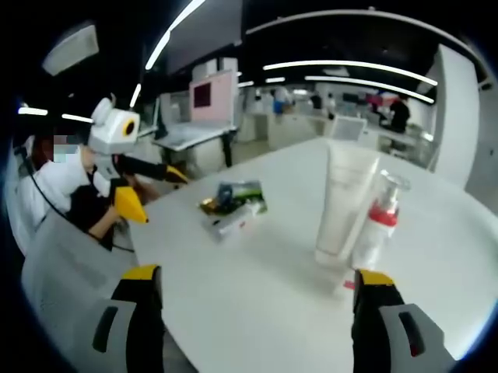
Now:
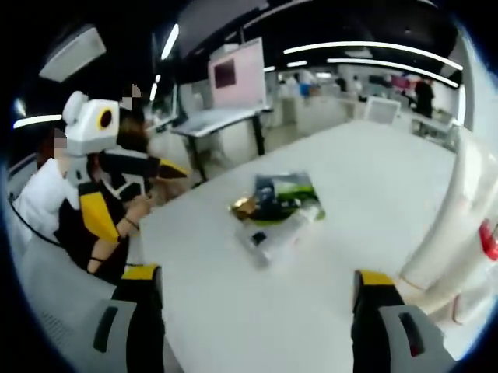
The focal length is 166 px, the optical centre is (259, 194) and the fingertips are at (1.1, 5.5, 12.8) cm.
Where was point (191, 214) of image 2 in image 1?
[170, 209]
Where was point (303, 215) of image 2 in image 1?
[249, 208]
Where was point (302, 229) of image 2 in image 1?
[246, 217]
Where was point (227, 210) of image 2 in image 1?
[196, 206]
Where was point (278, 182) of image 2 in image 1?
[236, 187]
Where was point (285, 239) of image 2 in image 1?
[233, 222]
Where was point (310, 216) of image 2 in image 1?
[253, 209]
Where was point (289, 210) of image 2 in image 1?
[240, 205]
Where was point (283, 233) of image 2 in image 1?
[232, 218]
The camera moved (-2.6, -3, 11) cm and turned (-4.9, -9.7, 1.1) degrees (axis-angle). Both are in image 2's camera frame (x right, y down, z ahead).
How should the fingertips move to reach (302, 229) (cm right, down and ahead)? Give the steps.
In image 1: (246, 217)
Lens distortion: small
Corrected for the turn = (246, 217) rotated by (4.9, 9.7, -1.1) degrees = (274, 203)
Shift in x = 274 - 302 = -28 px
Pixels from centre = 274 - 259 = 15 px
Depth = (focal length * move right - pixels from centre * move ahead) / shift = (166 * (-2.6) - 15 * 11) / (-28) = (-431.6 - 165) / (-28) = -596.6 / (-28) = 21.3 cm
Right of the camera ≈ 5.8 cm
Down from the camera ≈ 4.7 cm
Offset = (right, down, depth) - fingertips = (5.8, 4.7, 21.3) - (1.1, 5.5, 12.8) = (4.7, -0.8, 8.5) cm
Between the fingers? no
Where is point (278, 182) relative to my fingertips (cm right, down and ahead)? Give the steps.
In image 1: (236, 187)
Lens distortion: small
Corrected for the turn = (236, 187) rotated by (4.9, 9.7, -1.1) degrees = (264, 173)
Shift in x = 264 - 278 = -14 px
Pixels from centre = 264 - 259 = 5 px
Depth = (focal length * move right - pixels from centre * move ahead) / shift = (166 * (-2.6) - 5 * 11) / (-14) = (-431.6 - 55) / (-14) = -486.6 / (-14) = 34.8 cm
Right of the camera ≈ 4.2 cm
Down from the camera ≈ -2.6 cm
Offset = (right, down, depth) - fingertips = (4.2, -2.6, 34.8) - (1.1, 5.5, 12.8) = (3.1, -8.1, 22.0) cm
Between the fingers? no
